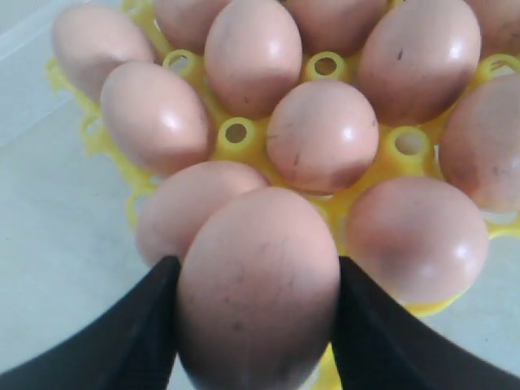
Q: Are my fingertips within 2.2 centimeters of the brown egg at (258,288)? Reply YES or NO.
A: NO
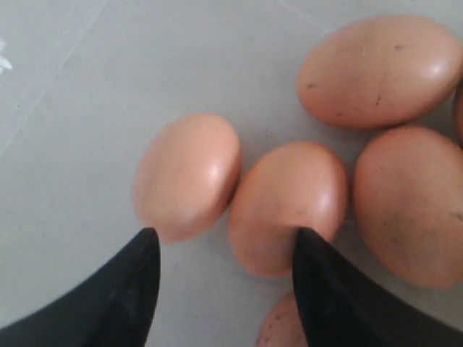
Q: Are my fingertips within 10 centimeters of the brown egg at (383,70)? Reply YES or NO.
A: YES
